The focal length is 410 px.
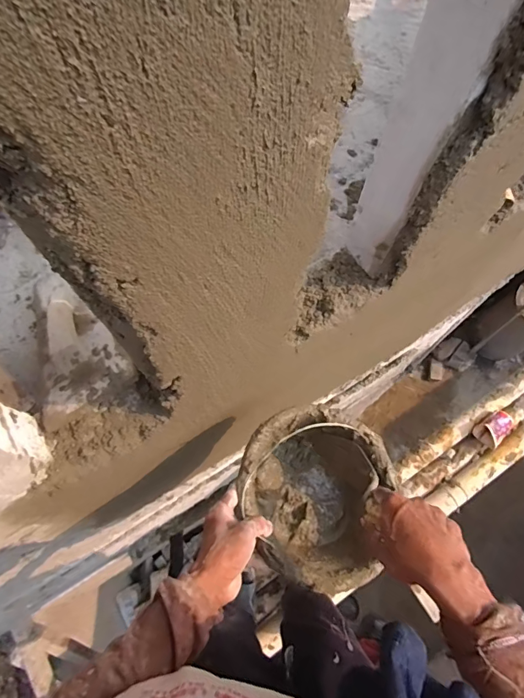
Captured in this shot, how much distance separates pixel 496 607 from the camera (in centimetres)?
37.2

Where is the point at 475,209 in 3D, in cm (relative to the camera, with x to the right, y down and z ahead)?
(27.7, -18.1, 52.9)

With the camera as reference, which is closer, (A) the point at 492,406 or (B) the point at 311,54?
(B) the point at 311,54

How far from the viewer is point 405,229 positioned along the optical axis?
498 millimetres

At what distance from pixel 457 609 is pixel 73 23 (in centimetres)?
48.7

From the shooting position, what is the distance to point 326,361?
103.3 cm

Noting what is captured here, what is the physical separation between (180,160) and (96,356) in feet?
1.482

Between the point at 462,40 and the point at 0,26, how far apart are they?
34.1 centimetres

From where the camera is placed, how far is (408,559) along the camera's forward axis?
42.9cm

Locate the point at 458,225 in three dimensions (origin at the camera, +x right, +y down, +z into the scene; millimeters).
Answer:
(263, -165, 546)

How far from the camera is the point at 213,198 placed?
233 mm

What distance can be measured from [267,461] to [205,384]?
24.2 centimetres

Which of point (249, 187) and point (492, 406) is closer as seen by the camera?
point (249, 187)

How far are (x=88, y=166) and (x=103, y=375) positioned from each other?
0.418m

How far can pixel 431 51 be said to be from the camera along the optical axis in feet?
1.123

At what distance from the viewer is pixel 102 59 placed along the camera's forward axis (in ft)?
0.466

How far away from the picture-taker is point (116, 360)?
1.863 feet

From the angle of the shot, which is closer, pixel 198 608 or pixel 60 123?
pixel 60 123

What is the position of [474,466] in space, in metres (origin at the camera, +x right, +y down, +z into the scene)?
(0.749, 0.417, 1.440)

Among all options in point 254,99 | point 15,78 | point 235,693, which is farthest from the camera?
point 235,693

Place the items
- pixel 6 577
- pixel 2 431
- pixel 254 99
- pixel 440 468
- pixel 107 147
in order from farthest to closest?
pixel 440 468 → pixel 6 577 → pixel 2 431 → pixel 254 99 → pixel 107 147

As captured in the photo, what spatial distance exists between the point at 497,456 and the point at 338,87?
1.529m

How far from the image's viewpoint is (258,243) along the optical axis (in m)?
0.300
